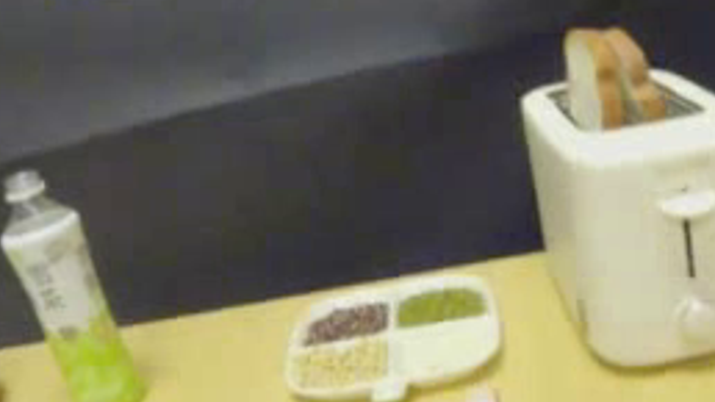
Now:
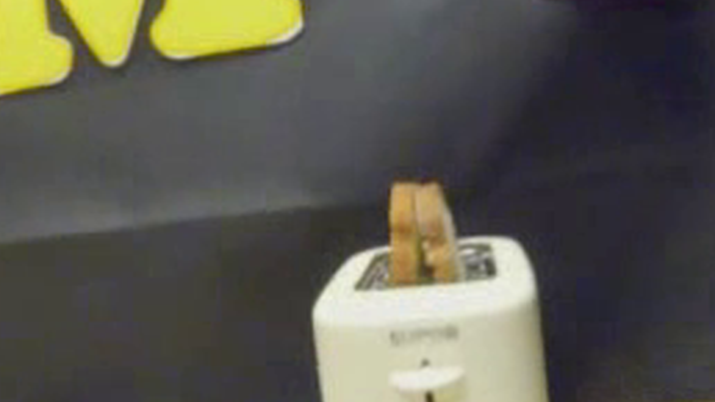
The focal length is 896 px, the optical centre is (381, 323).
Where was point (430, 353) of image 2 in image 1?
[689, 181]
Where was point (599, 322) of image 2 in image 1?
hidden
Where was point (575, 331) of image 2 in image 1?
hidden
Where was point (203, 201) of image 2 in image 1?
[325, 64]
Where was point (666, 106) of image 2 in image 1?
out of view
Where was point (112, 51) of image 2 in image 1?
out of view
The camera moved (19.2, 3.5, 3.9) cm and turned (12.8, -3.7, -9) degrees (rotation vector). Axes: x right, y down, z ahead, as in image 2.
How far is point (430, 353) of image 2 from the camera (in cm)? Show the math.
Same point in image 1: (689, 181)
Lens distortion: too large to triangulate
Depth by eye ≈ 45.6 cm
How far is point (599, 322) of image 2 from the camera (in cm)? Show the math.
Same point in image 1: hidden, so can't triangulate
Depth by eye ≈ 78.7 cm
